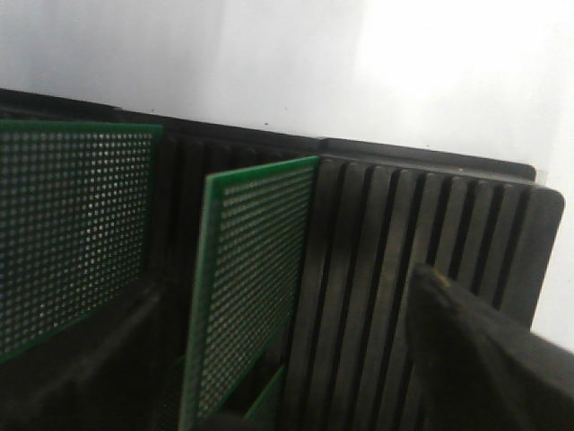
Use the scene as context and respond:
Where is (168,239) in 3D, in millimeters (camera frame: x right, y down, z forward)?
(-43, 15, 160)

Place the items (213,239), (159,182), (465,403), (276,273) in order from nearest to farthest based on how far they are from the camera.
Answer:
(465,403) < (213,239) < (276,273) < (159,182)

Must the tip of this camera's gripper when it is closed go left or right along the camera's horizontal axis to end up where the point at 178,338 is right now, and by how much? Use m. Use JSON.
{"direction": "left", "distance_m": 0.021}

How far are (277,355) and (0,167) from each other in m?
0.110

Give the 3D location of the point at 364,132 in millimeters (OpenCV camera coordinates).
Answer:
(34, -29, 195)

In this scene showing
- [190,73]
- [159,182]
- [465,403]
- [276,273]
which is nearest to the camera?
[465,403]

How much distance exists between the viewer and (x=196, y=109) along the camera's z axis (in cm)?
19.1

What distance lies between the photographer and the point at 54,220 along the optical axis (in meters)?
0.117

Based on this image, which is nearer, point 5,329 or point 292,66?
point 5,329

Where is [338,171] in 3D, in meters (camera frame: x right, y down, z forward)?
(0.018, -0.009, 0.159)

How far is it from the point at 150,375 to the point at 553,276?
193 mm

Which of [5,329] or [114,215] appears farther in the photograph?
[114,215]

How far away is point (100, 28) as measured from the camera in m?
0.187

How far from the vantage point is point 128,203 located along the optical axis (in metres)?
0.146

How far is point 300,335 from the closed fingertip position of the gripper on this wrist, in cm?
5.1

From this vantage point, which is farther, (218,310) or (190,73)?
(190,73)

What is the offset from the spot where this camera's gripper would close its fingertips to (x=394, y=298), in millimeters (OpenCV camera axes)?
(24, -11, -19)

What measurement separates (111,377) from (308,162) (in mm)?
96

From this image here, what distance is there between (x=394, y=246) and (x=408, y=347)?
0.073 meters

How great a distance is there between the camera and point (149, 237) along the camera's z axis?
16.0cm

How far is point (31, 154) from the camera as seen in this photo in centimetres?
10.7

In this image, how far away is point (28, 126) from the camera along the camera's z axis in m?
0.104

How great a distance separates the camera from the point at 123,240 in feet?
0.482

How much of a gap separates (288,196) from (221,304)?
43 millimetres

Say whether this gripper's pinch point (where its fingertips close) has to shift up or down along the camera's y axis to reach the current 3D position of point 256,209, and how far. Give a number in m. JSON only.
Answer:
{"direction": "up", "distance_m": 0.030}

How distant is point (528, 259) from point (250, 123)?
4.74 inches

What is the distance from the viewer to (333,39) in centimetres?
19.2
